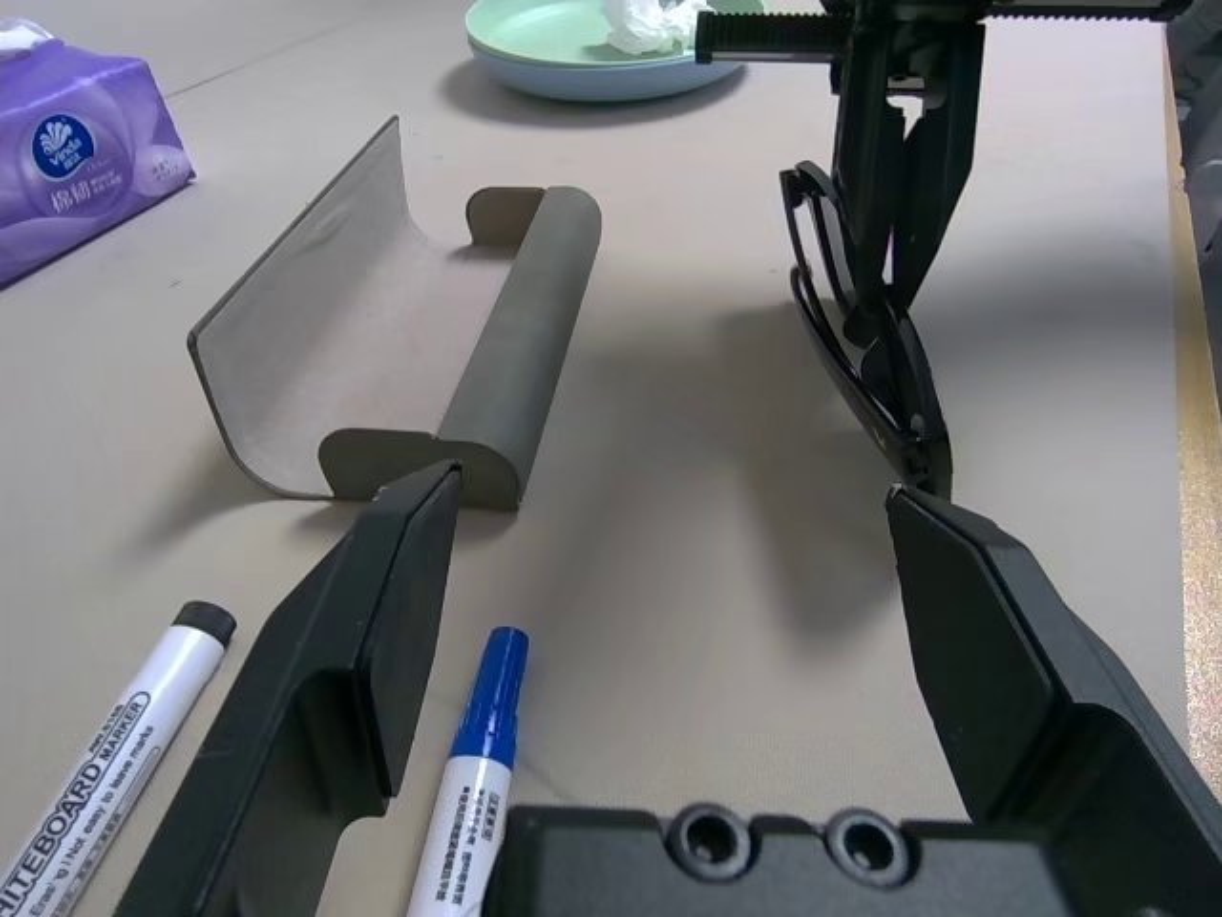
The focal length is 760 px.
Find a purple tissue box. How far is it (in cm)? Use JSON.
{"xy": [90, 148], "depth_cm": 34.2}
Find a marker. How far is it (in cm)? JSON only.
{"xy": [52, 868], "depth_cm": 14.3}
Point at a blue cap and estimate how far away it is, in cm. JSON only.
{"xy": [485, 734], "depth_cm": 15.9}
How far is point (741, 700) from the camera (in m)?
0.173
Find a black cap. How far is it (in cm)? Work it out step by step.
Position in the image: (201, 616)
Opposite edges: (182, 608), (232, 632)
Span in the image = √((232 − 182)² + (632 − 608)²) = 55 px
Real span ≈ 1.3 cm
Distance = focal length × real span / span in the image = 760 × 1.3 / 55 = 18.0 cm
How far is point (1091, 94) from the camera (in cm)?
42.2
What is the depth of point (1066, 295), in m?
0.286
